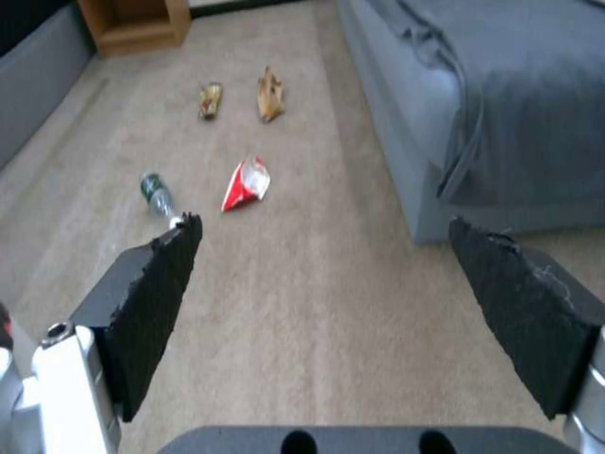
Estimate depth: the spot at x=466, y=252. Answer in a sentence. The image puts the spot at x=466, y=252 at a depth of 11.2 centimetres.
distance from camera to the spot at x=97, y=59? Answer in a sentence. The spot at x=97, y=59 sits 151.1 centimetres from the camera.
Depth of the spot at x=283, y=28 from the viewer? Answer in a sentence. The distance from the camera to the spot at x=283, y=28 comes out to 151.2 centimetres.
Distance of the spot at x=378, y=50 relative to the spot at x=258, y=207? Answer in a sentence. Taking depth into account, the spot at x=258, y=207 and the spot at x=378, y=50 are 41.2 centimetres apart.
The spot at x=258, y=207 and the spot at x=328, y=102: which of them is farther from the lens? Answer in a sentence. As for the spot at x=258, y=207 and the spot at x=328, y=102, the farther away is the spot at x=328, y=102.
How far is the spot at x=388, y=218 to the spot at x=97, y=59? Answer in a sentence. In the real scene, the spot at x=388, y=218 and the spot at x=97, y=59 are separated by 157.7 centimetres, point to point.
